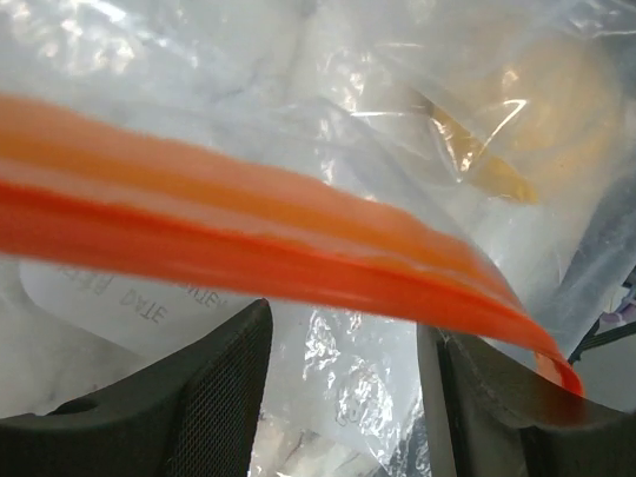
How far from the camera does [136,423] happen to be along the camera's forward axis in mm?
65

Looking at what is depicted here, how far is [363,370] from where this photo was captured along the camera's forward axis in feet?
0.707

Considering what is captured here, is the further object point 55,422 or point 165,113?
point 165,113

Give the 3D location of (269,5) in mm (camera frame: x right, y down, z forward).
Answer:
(-13, -62, 139)

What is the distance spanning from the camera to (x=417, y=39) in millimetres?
172

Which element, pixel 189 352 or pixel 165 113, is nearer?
pixel 189 352

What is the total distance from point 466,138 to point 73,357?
0.153 metres

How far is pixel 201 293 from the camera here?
151 mm

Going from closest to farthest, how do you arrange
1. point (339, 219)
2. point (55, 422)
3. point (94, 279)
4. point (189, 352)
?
point (55, 422), point (189, 352), point (94, 279), point (339, 219)

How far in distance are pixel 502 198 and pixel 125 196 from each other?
0.167 m

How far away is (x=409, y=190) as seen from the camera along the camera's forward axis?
190 mm

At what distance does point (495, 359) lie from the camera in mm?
93

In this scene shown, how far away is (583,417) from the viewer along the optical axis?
0.195ft

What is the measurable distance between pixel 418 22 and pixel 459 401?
0.135 m

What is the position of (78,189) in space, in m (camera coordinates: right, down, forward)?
(-0.052, -0.011, 0.116)

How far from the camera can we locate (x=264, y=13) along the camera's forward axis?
139 mm

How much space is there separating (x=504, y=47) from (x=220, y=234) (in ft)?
0.435

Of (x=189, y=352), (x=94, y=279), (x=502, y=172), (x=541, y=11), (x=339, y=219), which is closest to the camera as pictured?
(x=189, y=352)

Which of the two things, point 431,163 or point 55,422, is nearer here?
point 55,422

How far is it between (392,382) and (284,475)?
0.203 ft

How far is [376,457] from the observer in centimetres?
24.2

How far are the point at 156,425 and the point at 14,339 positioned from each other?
7.9 centimetres

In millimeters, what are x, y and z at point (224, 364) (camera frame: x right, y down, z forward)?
(-17, 24, 99)
